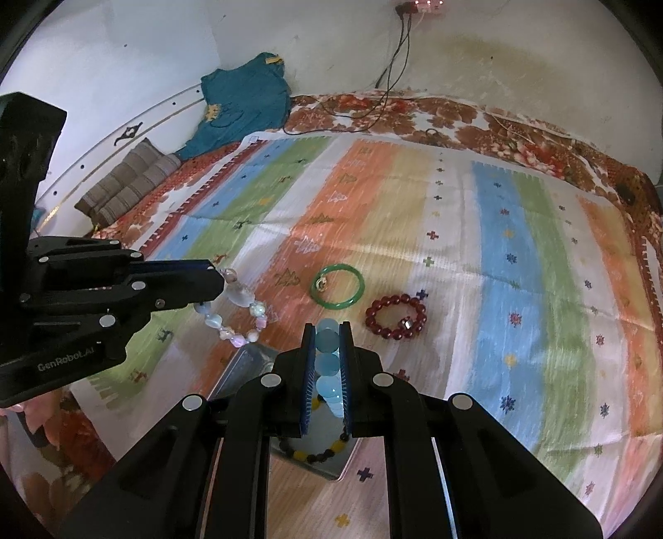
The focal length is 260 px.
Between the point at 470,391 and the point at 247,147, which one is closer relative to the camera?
the point at 470,391

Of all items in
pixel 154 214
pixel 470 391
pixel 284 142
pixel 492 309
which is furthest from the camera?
pixel 284 142

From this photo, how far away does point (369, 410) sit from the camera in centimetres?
7.0

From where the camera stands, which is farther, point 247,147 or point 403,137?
point 247,147

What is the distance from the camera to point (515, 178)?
484 millimetres

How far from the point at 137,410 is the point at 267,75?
1204mm

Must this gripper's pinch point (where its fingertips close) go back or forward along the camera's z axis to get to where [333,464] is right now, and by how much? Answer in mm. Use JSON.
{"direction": "forward", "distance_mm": 74}

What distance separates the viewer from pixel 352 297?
33.6 cm

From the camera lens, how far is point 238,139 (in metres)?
0.78

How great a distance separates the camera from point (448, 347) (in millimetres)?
269

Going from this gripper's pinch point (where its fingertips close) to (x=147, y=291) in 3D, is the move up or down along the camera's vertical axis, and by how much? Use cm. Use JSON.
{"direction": "up", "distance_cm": 2.8}

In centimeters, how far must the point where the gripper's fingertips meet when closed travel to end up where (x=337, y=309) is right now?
20.0

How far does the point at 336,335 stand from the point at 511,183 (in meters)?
0.60

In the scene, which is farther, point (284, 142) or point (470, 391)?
point (284, 142)

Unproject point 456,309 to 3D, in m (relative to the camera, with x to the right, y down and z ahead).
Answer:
(0.163, 0.050, 0.300)

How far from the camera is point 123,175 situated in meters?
0.61

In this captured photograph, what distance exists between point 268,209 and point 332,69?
0.77 meters

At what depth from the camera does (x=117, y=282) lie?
9.5cm

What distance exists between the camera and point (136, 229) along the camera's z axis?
1.707 feet

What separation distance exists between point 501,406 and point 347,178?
1.627 ft

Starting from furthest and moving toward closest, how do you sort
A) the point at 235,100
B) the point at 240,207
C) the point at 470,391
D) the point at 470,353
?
the point at 235,100
the point at 240,207
the point at 470,353
the point at 470,391

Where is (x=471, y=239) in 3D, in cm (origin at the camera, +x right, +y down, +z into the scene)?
(23.0, -5.2, 37.0)

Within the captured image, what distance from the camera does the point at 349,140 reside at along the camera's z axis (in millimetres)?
640

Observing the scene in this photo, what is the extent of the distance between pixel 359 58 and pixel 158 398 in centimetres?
113.8

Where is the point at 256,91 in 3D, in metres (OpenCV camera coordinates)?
(-0.309, -0.741, 0.828)

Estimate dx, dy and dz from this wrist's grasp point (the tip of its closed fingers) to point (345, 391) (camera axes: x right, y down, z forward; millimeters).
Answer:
(4, 4, -50)

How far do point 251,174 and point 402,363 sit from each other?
0.56 meters
